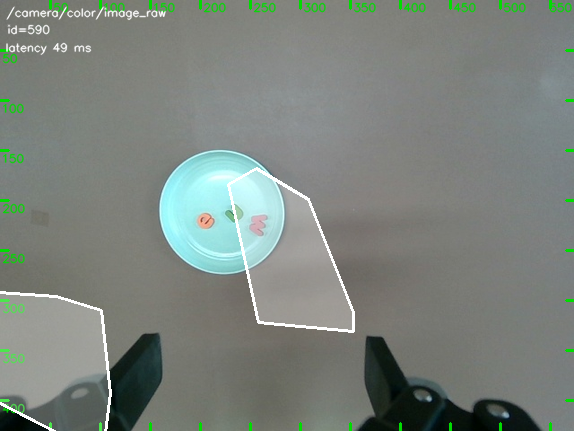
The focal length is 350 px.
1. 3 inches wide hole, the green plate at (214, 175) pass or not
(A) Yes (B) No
B
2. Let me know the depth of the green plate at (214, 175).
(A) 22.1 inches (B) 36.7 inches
A
